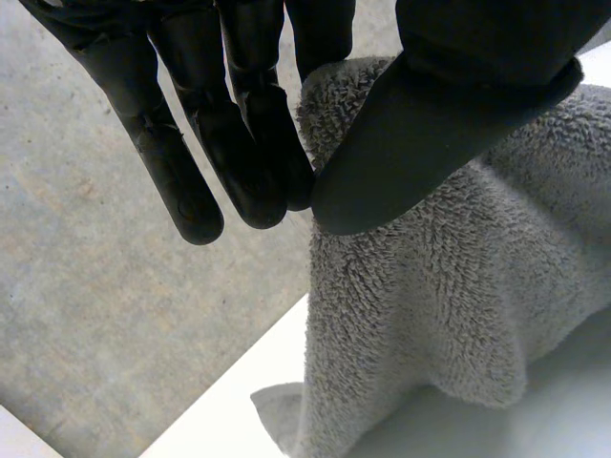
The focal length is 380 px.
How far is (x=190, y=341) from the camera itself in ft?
2.269

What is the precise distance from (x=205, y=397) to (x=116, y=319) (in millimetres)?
210

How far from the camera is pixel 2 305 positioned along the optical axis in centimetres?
61.4

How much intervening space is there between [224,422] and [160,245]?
321mm

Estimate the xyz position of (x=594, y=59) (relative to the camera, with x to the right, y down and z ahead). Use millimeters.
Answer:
(567, -341, 733)

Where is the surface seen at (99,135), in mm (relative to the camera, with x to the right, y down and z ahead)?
(-362, -170, 652)

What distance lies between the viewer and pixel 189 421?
0.630 metres

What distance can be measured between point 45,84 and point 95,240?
0.276 metres

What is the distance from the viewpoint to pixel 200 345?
696 mm

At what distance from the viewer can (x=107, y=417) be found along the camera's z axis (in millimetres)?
653

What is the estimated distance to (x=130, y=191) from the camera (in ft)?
2.183

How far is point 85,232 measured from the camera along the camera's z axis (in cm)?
64.6

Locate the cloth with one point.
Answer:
[449,287]

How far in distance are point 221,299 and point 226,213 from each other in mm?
163

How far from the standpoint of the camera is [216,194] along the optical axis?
709 mm
